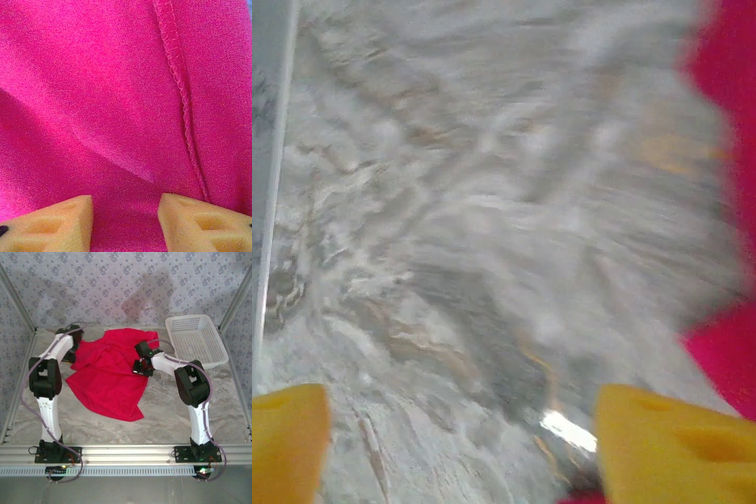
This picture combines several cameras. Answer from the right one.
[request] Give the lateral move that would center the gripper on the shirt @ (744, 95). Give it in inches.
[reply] right by 3.2 inches
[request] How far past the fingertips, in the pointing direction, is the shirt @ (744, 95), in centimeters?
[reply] 5.8 centimeters
